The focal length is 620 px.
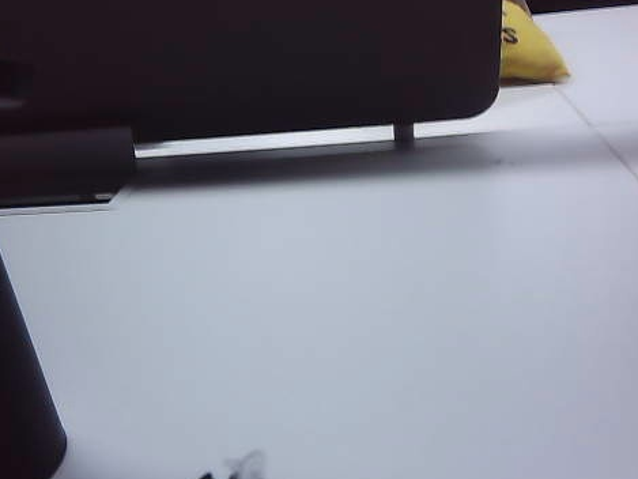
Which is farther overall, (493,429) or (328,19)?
(328,19)

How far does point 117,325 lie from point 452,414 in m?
0.243

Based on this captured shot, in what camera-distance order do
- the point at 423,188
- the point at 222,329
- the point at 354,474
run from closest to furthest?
the point at 354,474 < the point at 222,329 < the point at 423,188

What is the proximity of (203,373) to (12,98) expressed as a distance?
195 mm

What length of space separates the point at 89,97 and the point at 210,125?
0.498 feet

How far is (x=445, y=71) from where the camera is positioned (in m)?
0.691

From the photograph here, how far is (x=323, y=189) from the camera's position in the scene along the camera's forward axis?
635 millimetres

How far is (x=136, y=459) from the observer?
32.6 cm

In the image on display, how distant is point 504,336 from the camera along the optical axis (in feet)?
1.297

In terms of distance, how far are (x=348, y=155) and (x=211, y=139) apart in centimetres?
20.4

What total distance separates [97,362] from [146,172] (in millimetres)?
373

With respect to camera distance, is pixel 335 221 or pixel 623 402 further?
pixel 335 221

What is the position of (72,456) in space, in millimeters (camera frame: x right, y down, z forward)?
(-134, 118, 331)

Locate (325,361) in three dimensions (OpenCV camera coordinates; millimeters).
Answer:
(4, 76, 387)

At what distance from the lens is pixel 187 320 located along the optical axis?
44.1 centimetres

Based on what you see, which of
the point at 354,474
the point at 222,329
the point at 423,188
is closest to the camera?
the point at 354,474

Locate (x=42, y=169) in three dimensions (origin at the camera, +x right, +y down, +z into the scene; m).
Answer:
(-0.341, -0.087, 0.747)

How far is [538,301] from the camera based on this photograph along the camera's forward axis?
426 millimetres

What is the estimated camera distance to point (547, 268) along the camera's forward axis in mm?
463

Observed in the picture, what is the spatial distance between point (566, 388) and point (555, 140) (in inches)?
16.29

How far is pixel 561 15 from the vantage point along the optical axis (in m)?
1.343

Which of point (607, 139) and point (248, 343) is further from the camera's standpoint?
point (607, 139)

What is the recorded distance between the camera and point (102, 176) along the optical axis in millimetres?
737
